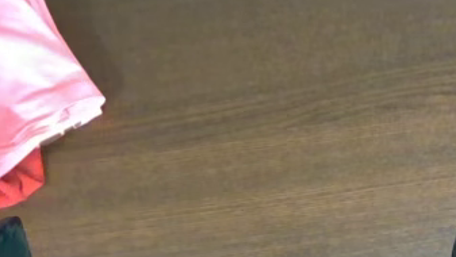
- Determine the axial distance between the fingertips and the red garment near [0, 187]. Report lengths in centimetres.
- Estimated 20.2 centimetres.
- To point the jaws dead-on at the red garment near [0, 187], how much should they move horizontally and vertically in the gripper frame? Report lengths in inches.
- Move 7.6 inches to the left and 6.0 inches down.
